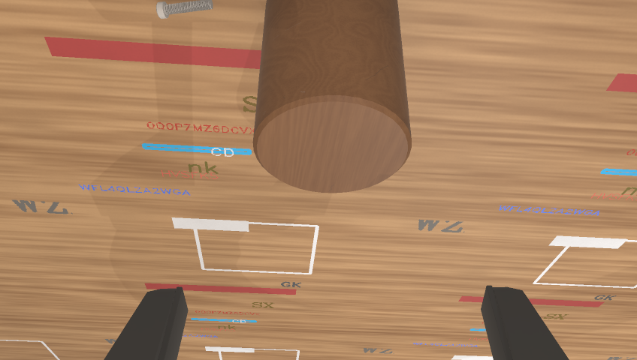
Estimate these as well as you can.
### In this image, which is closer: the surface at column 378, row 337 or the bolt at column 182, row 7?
The bolt at column 182, row 7

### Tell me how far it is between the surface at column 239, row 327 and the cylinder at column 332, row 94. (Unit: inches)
Around 15.3 in

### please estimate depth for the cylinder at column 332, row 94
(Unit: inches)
Around 6.6 in

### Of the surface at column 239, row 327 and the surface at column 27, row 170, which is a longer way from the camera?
The surface at column 239, row 327

